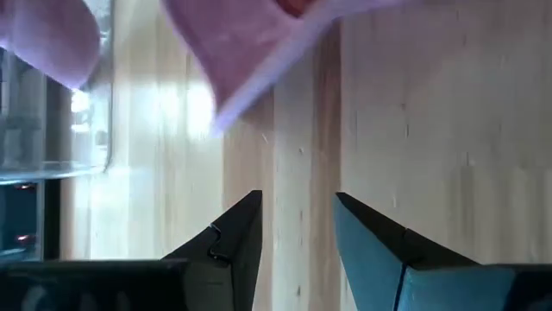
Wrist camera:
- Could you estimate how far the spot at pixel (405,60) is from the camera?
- 12.8 centimeters.
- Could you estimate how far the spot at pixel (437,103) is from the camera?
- 12.0 centimeters.
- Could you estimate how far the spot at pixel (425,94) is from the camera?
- 12.3 centimeters.
